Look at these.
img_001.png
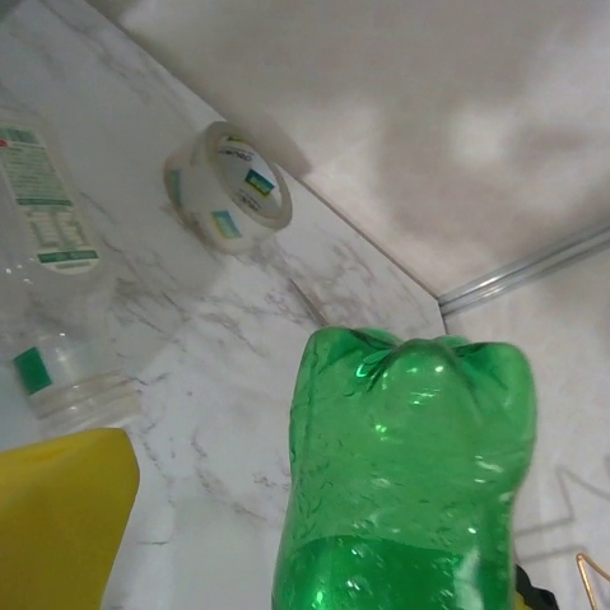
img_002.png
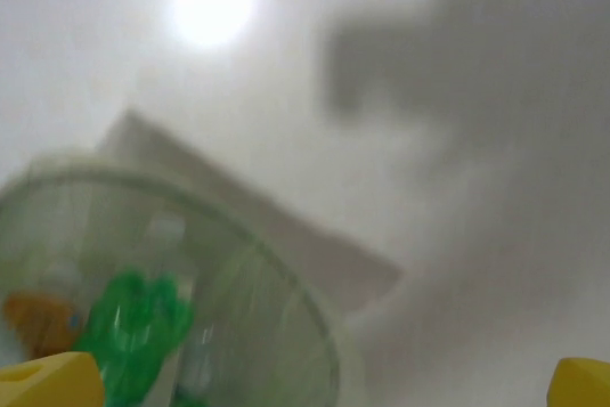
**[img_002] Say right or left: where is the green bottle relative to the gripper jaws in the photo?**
left

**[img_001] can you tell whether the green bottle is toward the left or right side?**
right

